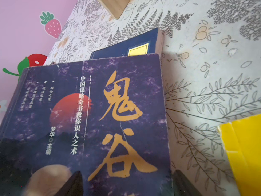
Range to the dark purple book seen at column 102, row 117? 12.3 cm
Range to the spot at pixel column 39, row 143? 11.8 cm
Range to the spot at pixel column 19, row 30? 51.0 cm
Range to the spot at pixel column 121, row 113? 12.2 cm
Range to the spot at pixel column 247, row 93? 10.6 cm
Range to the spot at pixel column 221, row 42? 13.2 cm
